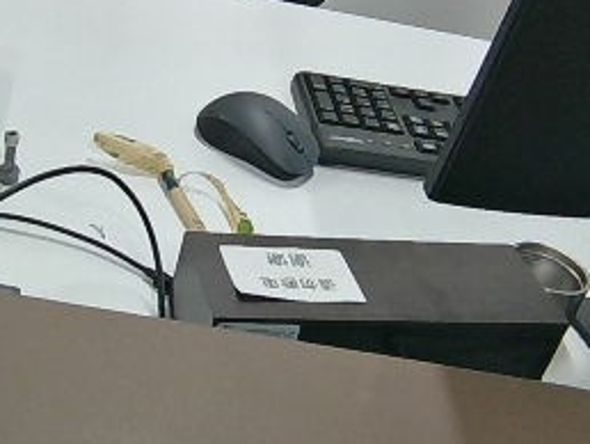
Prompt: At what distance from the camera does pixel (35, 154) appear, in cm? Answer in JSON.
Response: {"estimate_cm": 79.0}

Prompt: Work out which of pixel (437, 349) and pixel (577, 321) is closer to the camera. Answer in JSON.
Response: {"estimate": "pixel (437, 349)"}

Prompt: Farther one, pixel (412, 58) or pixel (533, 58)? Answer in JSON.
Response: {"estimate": "pixel (412, 58)"}

